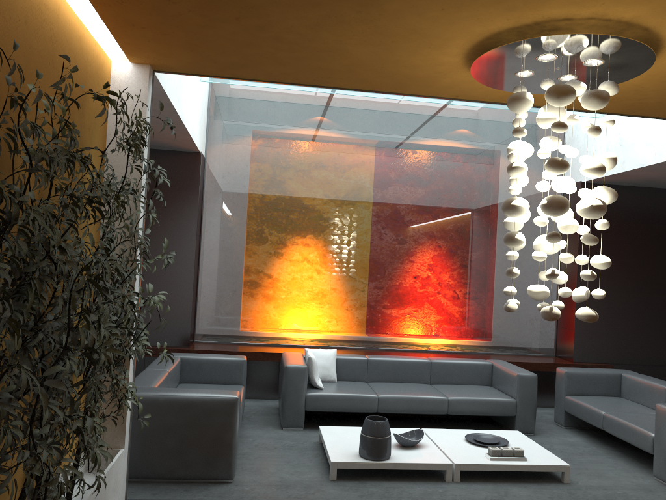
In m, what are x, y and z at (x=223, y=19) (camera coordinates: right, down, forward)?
(-0.60, -1.25, 3.13)

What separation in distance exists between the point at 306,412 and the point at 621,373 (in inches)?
144

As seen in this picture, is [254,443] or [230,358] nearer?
[254,443]

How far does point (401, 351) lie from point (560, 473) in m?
3.02

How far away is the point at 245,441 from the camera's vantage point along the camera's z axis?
17.9ft

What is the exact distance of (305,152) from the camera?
7740 mm

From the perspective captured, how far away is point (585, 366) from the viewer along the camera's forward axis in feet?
24.8

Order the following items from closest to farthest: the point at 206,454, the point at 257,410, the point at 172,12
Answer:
the point at 172,12
the point at 206,454
the point at 257,410

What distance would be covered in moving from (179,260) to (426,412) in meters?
3.40

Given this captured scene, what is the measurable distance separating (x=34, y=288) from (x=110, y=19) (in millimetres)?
1929

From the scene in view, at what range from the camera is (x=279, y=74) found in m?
3.99

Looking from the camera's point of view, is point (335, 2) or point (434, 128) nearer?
point (335, 2)

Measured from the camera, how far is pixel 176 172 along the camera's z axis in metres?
7.06

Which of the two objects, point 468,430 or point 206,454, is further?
point 468,430

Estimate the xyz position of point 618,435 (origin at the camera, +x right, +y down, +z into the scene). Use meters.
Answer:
(2.74, 1.78, 5.54)

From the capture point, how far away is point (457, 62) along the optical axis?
3.58 m

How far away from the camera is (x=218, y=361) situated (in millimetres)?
6105

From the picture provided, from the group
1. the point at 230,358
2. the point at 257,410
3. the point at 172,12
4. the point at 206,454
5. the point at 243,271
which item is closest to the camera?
the point at 172,12

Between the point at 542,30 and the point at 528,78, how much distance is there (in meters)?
0.56

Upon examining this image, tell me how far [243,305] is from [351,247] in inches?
64.2

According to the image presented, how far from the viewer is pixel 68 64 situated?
3.10 meters

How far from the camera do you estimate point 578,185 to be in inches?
306

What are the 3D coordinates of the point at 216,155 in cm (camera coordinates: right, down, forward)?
(-153, -124, 760)
